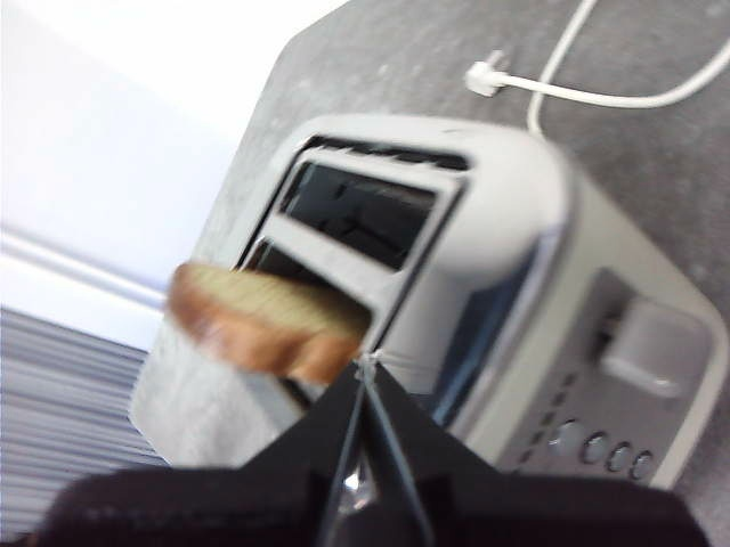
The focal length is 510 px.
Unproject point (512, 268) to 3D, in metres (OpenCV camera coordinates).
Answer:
(0.045, -0.001, 0.165)

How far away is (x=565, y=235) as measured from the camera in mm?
163

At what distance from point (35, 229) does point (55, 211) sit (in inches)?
2.58

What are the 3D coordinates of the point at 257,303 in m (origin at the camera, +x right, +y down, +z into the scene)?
(-0.051, 0.014, 0.226)

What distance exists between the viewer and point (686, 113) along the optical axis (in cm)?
34.4

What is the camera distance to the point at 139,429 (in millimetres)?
835

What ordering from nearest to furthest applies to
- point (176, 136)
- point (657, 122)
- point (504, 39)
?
point (657, 122) < point (504, 39) < point (176, 136)

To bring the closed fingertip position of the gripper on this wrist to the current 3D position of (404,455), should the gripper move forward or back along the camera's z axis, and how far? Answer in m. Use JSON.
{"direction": "back", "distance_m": 0.049}

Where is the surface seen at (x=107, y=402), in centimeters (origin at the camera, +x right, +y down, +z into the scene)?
(-78.6, 38.7, 152.7)

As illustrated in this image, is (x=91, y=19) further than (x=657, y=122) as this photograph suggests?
Yes

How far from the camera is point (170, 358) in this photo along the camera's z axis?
0.851 metres

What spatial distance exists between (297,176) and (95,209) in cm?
122.1

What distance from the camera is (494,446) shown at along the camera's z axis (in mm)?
169

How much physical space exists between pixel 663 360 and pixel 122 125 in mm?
1384

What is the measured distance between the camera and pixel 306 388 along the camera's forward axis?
217 mm

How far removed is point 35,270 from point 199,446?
948 millimetres

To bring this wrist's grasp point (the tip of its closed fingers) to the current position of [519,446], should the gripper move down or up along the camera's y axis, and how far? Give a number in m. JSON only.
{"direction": "down", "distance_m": 0.033}

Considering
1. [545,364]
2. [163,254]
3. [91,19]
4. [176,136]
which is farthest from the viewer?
[163,254]

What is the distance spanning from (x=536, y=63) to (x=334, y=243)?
33.0 cm

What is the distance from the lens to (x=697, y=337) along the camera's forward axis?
0.162m

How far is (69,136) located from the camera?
1242 millimetres

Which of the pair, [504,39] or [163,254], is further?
[163,254]

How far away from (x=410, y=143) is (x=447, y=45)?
0.425m

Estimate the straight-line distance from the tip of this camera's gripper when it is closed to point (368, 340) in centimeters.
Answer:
6.7

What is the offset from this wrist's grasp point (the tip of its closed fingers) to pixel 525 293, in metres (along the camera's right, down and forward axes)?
(0.048, -0.019, 0.028)

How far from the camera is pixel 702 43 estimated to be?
354 mm

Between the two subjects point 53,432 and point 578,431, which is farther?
point 53,432
